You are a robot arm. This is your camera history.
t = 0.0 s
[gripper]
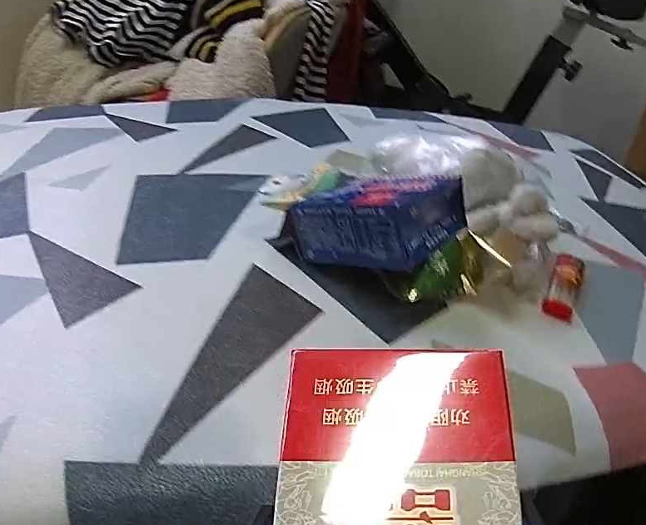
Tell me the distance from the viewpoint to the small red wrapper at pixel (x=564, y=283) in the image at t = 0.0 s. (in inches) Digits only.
13.4
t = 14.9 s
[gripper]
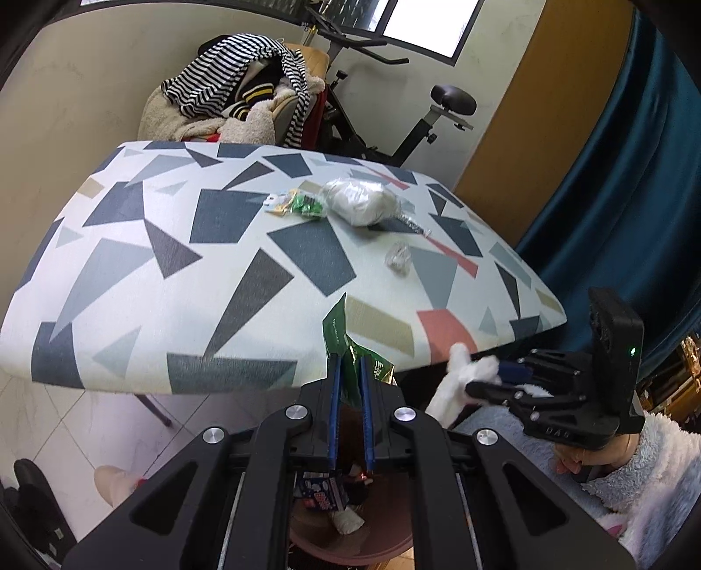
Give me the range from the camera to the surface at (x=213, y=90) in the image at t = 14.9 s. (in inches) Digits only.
24.5
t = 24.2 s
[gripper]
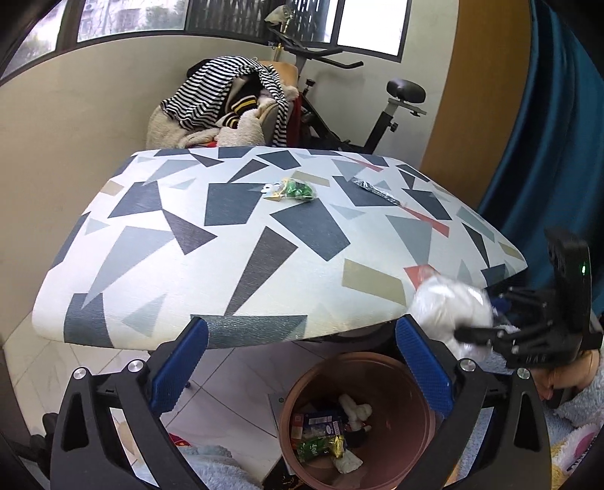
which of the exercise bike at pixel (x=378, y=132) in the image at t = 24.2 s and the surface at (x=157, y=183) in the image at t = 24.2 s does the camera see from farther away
exercise bike at pixel (x=378, y=132) in the image at t = 24.2 s
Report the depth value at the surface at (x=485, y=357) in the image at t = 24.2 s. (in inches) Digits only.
6.1
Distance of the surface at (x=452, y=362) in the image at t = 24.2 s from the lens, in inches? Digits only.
2.7
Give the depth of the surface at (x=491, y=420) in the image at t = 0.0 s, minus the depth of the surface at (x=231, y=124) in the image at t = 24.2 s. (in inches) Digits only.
-26.1
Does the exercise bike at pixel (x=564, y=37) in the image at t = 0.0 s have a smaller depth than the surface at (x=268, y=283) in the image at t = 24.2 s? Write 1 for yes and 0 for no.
0
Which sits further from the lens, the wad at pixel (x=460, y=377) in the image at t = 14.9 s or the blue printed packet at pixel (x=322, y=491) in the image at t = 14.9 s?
blue printed packet
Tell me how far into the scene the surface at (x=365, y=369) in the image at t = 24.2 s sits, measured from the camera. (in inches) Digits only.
15.0
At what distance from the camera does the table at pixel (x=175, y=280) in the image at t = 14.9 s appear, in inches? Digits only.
9.6
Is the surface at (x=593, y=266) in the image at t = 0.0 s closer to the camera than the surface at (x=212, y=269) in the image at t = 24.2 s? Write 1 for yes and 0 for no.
0
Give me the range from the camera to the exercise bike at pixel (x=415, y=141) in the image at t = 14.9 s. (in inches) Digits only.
40.3
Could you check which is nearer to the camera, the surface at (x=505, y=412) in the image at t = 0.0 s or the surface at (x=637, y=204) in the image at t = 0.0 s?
surface at (x=505, y=412) in the image at t = 0.0 s
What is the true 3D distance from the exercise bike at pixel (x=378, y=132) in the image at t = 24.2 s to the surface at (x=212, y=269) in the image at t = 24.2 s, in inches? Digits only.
44.0
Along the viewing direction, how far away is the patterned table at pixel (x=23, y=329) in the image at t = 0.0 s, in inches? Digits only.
10.2
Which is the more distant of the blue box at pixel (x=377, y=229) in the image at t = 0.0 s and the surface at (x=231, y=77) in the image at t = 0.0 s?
surface at (x=231, y=77) in the image at t = 0.0 s
